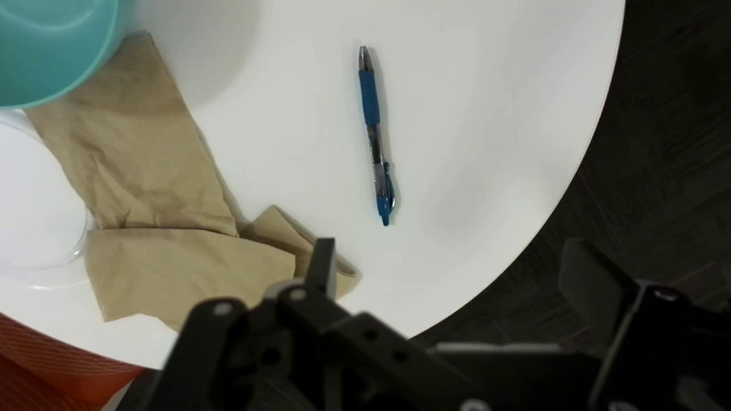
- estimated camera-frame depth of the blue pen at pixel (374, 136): 31.6 cm
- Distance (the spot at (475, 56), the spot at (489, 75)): 1.8 cm
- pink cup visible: no
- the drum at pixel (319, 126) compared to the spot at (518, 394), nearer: can't see any drum
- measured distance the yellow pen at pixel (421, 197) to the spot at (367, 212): yellow pen not visible
